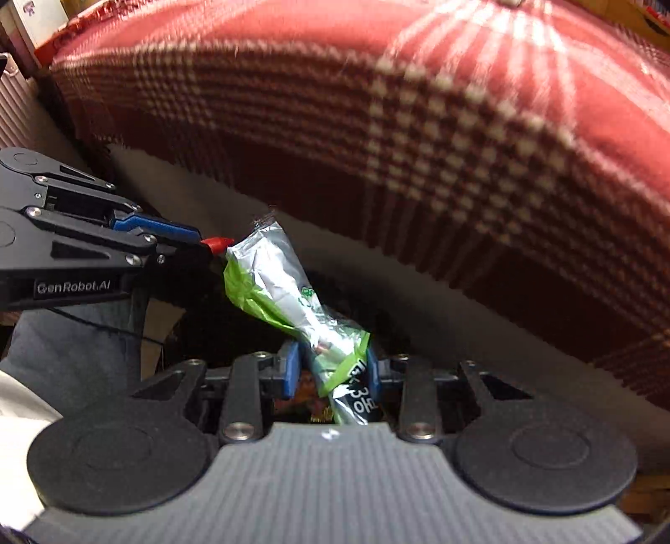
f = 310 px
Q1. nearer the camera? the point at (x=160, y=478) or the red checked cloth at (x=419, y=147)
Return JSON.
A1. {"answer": "point at (x=160, y=478)"}

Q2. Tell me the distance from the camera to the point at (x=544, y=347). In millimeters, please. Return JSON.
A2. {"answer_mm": 203}

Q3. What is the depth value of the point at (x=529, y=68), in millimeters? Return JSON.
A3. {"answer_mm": 103}

